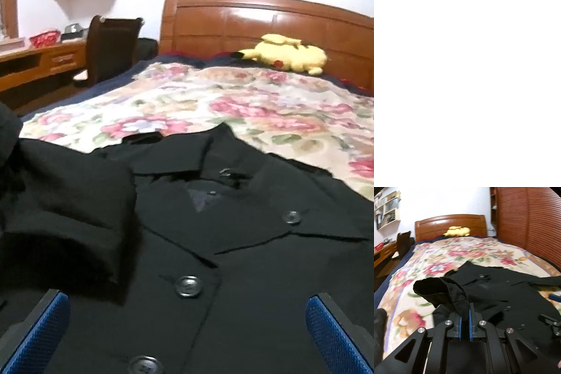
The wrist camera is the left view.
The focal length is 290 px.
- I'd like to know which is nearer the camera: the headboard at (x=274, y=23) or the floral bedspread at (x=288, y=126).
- Looks like the floral bedspread.
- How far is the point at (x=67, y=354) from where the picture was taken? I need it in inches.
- It's about 6.8 inches away.
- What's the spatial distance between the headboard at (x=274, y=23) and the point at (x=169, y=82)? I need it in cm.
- They're about 86.0 centimeters apart.
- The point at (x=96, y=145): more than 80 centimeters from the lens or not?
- No
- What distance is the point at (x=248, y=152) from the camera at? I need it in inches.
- Its depth is about 18.5 inches.
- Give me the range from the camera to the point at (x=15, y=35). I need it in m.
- 1.492 meters.
